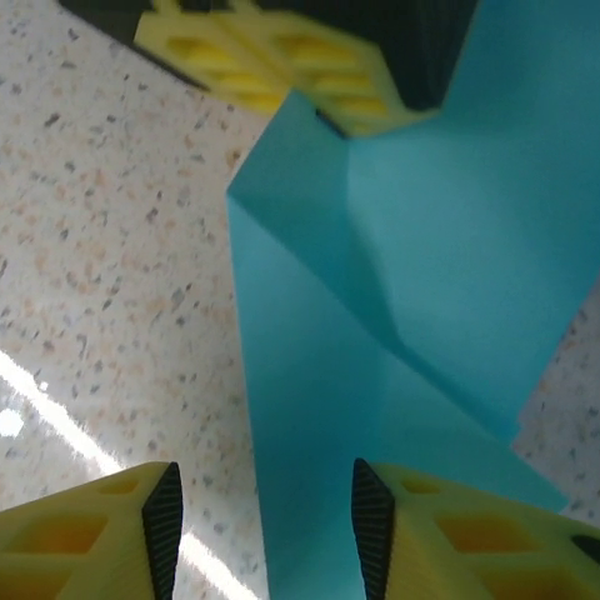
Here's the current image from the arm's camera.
estimated depth of the light-blue paper at (418, 263) = 12.0cm.
Wrist image vertical direction from the gripper axis for the light-blue paper at (418, 263) = Up.
left/right shift for the light-blue paper at (418, 263) = Right: 3.7cm.
